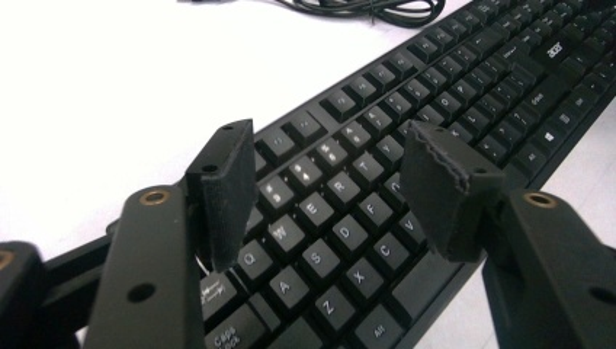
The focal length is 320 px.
Depth estimate for the letter keys at 342,233, please. Give it in cm. Roughly is fine.
Around 15 cm.
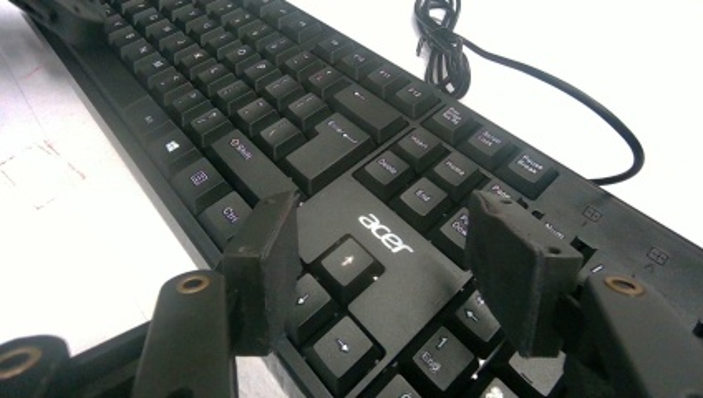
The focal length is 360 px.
Depth estimate for the spot at pixel 496,65, please. Give it in cm. Roughly is fine.
Around 21 cm.
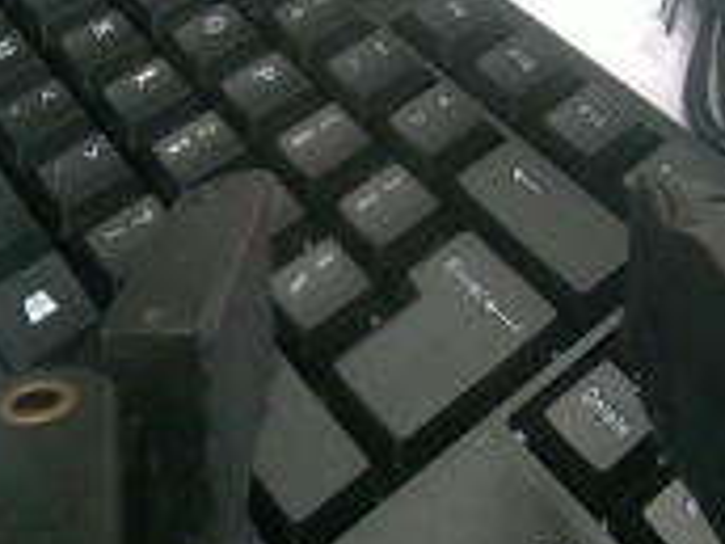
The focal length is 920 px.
Depth estimate for the Enter key at 469,322, please. Give it in cm. Roughly is fine.
Around 15 cm.
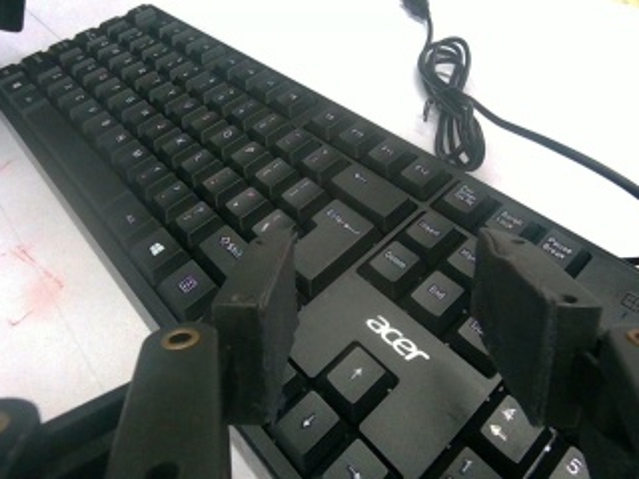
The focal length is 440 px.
Depth estimate for the logo at 396,338, please. Give it in cm. Roughly is fine.
Around 14 cm.
